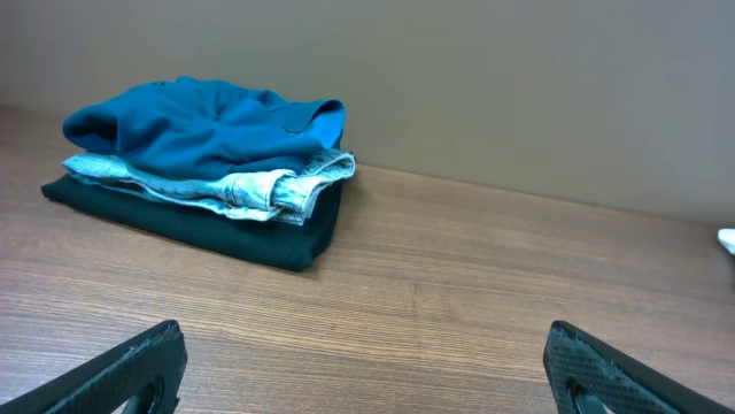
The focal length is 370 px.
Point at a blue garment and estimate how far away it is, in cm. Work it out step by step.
Pixel: (190, 128)
Opposite edges: (63, 124), (340, 133)
Size in the image = sqrt((340 - 63)^2 + (133 - 124)^2) = 277 px
Real size: about 28.0 cm
Distance = focal length * real size / size in the image = 370 * 28.0 / 277 = 37.4 cm
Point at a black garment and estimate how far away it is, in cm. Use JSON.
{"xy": [279, 245], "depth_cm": 36.9}
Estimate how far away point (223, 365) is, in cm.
27.1
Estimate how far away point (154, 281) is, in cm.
32.6
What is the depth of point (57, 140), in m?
0.512
